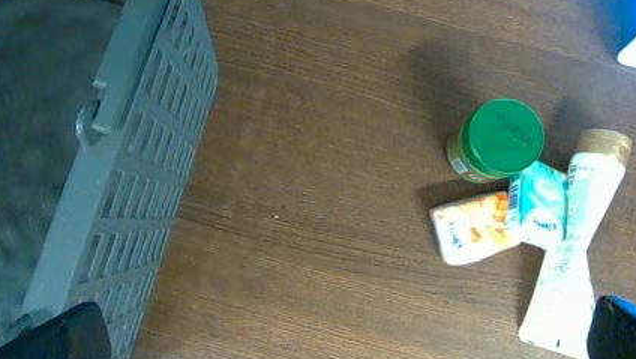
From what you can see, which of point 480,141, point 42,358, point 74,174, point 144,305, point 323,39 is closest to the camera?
point 42,358

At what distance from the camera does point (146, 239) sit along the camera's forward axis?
1.258ft

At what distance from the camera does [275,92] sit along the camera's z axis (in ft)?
1.65

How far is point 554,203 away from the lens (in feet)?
1.45

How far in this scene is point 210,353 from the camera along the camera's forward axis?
0.48m

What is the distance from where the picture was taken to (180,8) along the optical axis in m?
0.29

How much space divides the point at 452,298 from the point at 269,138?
241 millimetres

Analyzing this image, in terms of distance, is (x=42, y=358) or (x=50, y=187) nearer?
(x=42, y=358)

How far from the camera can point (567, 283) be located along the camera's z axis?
0.44 metres

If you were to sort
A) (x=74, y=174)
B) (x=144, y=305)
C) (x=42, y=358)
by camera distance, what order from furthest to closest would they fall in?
(x=144, y=305)
(x=74, y=174)
(x=42, y=358)

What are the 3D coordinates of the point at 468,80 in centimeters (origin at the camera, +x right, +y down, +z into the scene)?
(15.9, -10.5, 49.9)

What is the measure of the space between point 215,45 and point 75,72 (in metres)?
0.14

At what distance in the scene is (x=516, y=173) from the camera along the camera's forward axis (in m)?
0.41

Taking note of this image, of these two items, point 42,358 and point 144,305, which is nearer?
point 42,358

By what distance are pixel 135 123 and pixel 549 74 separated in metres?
0.42

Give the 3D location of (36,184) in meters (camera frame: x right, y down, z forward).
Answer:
(-0.259, 0.003, 0.468)

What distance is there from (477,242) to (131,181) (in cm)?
31.2

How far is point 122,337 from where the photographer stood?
0.41m

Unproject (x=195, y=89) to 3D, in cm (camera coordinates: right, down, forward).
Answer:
(-9.9, -7.4, 40.2)

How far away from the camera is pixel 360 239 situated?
48.4cm

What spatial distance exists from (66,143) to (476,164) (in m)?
0.38

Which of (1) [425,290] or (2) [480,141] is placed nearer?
(2) [480,141]

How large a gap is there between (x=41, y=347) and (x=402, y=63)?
465 mm
